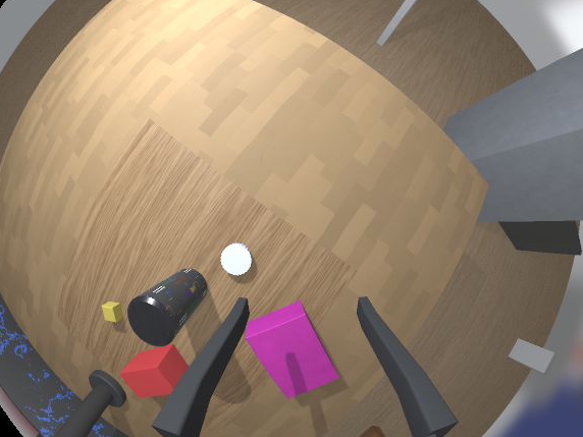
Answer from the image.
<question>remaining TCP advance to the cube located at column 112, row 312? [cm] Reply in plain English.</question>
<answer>Depth-wise, along the approach, the cube located at column 112, row 312 lies in front of the fingers by 4.6 cm.</answer>
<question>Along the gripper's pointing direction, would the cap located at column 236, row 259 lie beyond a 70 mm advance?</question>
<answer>yes</answer>
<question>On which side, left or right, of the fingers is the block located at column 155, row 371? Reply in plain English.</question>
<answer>In this image, the block located at column 155, row 371 sits on the gripper's left.</answer>
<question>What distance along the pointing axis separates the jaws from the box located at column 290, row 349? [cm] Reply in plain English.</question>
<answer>The approach-axis offset between the TCP and the box located at column 290, row 349 is 5.6 cm.</answer>
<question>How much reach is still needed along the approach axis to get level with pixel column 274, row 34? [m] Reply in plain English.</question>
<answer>The approach-axis offset between the TCP and pixel column 274, row 34 is 0.228 m.</answer>
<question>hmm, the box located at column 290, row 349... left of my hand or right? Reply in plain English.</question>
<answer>To center on the box located at column 290, row 349, the arm must translate left.</answer>
